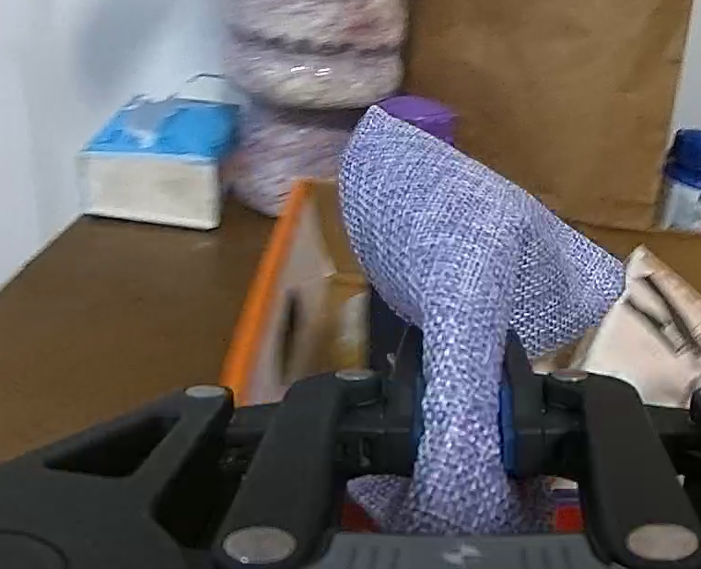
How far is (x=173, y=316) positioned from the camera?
0.399 m

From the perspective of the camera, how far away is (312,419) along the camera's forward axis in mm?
93

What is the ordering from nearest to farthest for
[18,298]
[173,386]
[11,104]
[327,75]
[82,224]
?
[173,386]
[18,298]
[327,75]
[82,224]
[11,104]

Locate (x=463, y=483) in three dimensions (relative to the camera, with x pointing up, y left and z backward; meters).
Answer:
(-0.035, -0.018, -0.114)

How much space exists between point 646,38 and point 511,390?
0.408 metres

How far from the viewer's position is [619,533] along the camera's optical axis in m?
0.062

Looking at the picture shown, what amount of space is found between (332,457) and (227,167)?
0.453 metres

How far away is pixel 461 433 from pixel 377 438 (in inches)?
0.85

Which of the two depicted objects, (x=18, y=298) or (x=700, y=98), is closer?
(x=18, y=298)

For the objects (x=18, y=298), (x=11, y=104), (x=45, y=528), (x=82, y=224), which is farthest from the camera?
(x=11, y=104)

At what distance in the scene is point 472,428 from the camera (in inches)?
4.55

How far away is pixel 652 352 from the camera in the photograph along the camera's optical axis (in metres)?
0.328

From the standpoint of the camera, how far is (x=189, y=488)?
0.081m

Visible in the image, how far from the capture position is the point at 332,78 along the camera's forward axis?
0.443 metres

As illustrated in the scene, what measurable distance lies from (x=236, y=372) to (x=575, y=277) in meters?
0.139

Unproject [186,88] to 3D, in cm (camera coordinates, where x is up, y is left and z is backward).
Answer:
(16.0, 14.2, -55.6)

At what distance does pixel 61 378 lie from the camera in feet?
1.120

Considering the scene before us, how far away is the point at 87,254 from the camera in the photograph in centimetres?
44.3

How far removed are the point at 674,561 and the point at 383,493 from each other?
75mm

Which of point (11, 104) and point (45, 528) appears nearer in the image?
point (45, 528)

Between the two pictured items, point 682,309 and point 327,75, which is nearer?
point 682,309

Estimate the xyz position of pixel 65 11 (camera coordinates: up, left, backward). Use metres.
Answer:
(0.248, 0.285, -0.589)

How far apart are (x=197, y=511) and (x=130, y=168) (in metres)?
0.419
